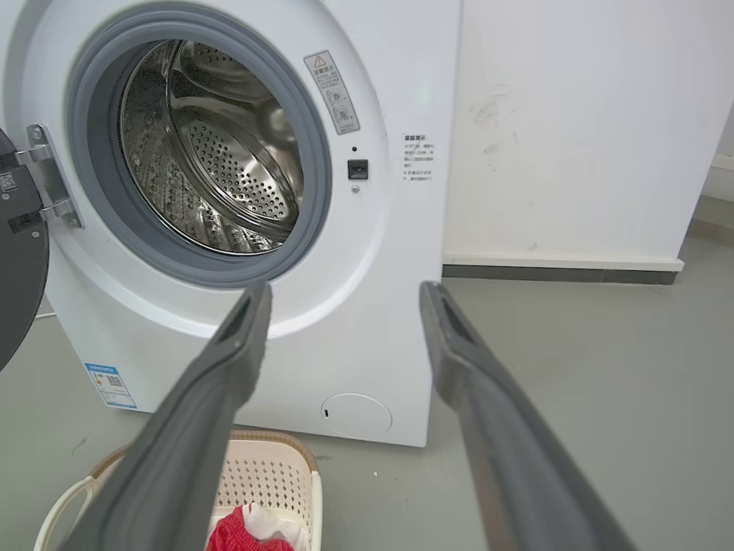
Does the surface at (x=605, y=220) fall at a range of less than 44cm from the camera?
No
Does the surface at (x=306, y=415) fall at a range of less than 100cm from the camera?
Yes
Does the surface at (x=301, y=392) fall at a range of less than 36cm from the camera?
No
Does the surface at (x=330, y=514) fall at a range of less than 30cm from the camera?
No
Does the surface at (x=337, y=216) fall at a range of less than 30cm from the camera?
No
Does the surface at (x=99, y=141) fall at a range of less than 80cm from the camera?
Yes
